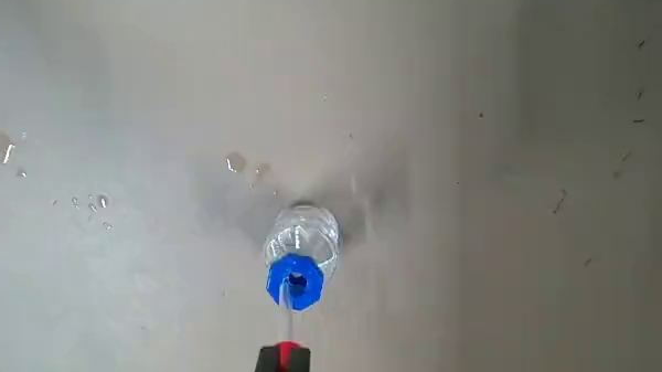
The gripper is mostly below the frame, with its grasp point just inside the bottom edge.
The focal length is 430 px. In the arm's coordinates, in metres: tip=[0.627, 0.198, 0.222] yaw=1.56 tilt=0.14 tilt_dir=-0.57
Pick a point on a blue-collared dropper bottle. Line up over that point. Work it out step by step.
Blue-collared dropper bottle: at (303, 247)
Where the gripper would land: (310, 264)
Gap right in the image ≈ -0.006 m
Gap up in the image ≈ 0.005 m
Image right, in the arm's axes = (cos(yaw), sin(yaw)) = (cos(1.56), sin(1.56)) = (0.011, 1.000)
Image up, in the arm's axes = (-sin(yaw), cos(yaw)) = (-1.000, 0.011)
Move = gap right * image right + gap up * image up = -0.006 * (0.011, 1.000) + 0.005 * (-1.000, 0.011) = (-0.005, -0.006) m
Target = tip + move = (0.627, 0.198) + (-0.005, -0.006) = (0.622, 0.192) m
Distance to move = sqrt((-0.005)^2 + (-0.006)^2) = 0.008 m
Lined up before the move (within 0.02 m)? 0.008 < 0.02, so yes
